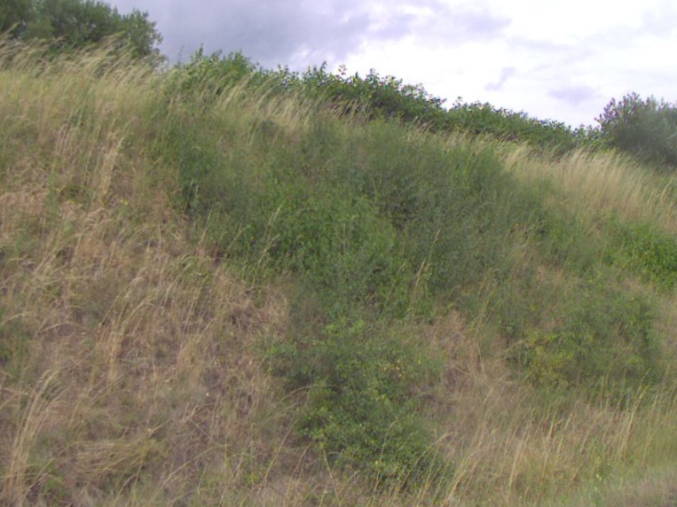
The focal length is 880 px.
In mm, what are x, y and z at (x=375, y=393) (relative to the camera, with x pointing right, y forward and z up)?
(304, 7277, -1119)

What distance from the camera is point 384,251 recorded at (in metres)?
9.04

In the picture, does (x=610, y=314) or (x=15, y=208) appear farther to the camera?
(x=610, y=314)

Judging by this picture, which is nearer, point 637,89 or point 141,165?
point 141,165

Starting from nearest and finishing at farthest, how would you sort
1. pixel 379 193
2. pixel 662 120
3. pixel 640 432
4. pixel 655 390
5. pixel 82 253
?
1. pixel 82 253
2. pixel 640 432
3. pixel 655 390
4. pixel 379 193
5. pixel 662 120

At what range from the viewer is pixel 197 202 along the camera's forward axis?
33.5 ft

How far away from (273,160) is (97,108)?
237cm

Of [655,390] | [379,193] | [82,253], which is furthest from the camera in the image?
[379,193]

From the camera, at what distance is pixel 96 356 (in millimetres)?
7067

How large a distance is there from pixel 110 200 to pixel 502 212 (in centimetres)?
644

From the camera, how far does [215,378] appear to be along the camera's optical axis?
762cm

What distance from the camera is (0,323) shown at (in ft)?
22.0

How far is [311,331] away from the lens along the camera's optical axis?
27.8 ft

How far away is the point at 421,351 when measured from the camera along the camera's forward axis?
9.46 m

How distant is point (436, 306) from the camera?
34.4 feet

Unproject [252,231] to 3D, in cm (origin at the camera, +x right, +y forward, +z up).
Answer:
(-92, 931, 22)

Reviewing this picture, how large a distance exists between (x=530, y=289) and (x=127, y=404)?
653cm

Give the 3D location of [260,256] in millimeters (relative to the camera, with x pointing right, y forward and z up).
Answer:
(-849, 9557, -32)

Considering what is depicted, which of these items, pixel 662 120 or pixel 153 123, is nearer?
pixel 153 123

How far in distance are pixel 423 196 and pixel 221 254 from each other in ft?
12.8

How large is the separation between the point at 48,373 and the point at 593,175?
17698mm

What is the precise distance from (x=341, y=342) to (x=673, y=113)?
4833 centimetres

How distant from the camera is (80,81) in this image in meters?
11.1
